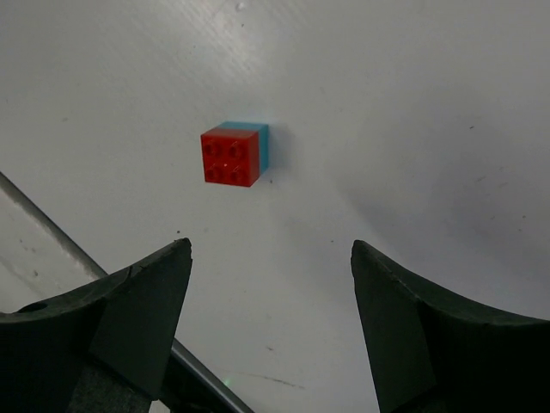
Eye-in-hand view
- How wide is the red brick at pixel (229, 157) from the gripper's point of view?
- Best guess: 3.5 centimeters.
- So how far is the teal brick at pixel (264, 146) from the table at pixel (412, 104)?
- Roughly 9.6 centimeters in a straight line.
